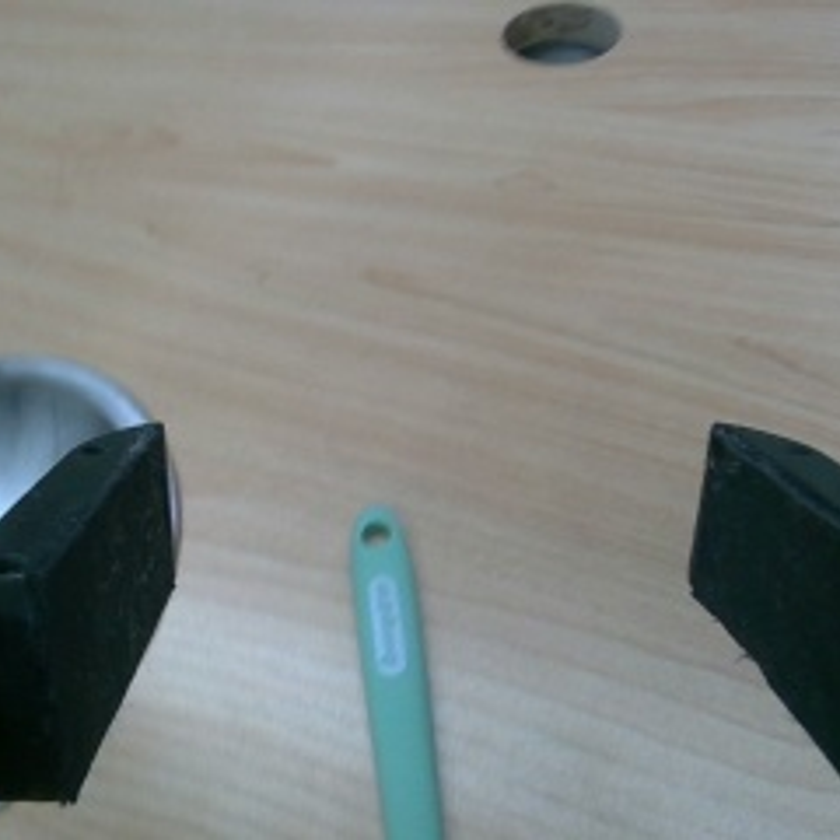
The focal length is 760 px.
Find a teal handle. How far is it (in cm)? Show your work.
Pixel: (383, 582)
Endpoints: (366, 677), (425, 671)
Span in pixels = sqrt((425 - 366)^2 + (677 - 671)^2) = 59 px
Real span: about 1.4 cm
Depth = focal length * real span / span in pixels = 760 * 1.4 / 59 = 18.0 cm
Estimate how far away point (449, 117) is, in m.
0.300
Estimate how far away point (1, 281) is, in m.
0.281
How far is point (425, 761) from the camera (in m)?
0.165
